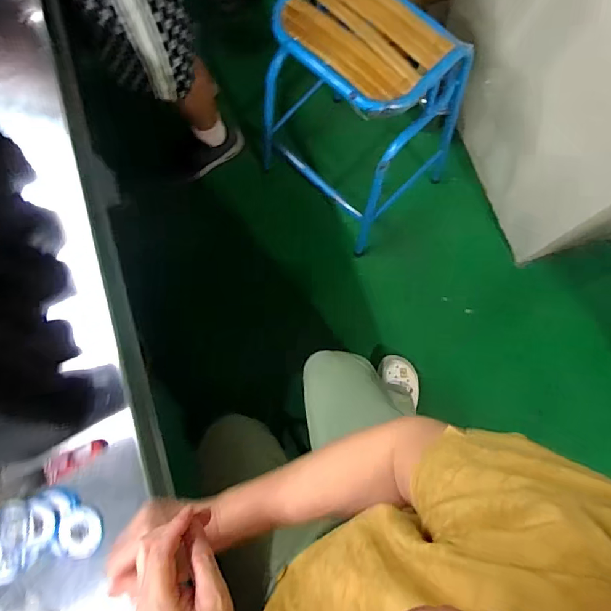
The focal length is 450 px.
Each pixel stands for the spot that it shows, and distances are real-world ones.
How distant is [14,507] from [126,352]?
0.191 m

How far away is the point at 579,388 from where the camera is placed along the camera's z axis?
3.894ft

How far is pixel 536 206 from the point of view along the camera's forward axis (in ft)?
3.554

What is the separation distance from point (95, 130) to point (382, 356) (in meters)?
0.982

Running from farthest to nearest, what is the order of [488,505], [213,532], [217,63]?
[217,63], [213,532], [488,505]

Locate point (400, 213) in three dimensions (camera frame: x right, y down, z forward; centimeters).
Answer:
(26.3, -25.4, 123.1)

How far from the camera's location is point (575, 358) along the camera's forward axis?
1.211 metres

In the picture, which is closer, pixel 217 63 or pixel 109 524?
pixel 109 524

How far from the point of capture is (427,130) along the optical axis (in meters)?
1.257

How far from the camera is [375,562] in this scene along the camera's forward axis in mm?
295

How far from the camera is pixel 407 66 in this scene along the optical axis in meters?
0.749

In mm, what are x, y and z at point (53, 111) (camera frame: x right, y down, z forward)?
(-316, -243, 560)

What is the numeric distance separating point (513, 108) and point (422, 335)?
2.009ft

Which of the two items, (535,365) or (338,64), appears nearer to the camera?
(338,64)

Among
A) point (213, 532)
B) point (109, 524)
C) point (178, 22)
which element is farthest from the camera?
point (178, 22)

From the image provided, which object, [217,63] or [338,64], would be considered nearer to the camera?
[338,64]

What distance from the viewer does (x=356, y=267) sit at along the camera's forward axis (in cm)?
124.4

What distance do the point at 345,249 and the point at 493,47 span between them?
600 mm

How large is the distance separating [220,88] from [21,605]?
4.691 feet

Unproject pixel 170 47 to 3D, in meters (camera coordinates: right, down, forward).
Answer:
(-0.230, -0.441, 0.762)

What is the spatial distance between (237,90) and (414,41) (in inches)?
34.82

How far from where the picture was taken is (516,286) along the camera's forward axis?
1.263 meters

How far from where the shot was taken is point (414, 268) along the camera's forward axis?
125.5 centimetres
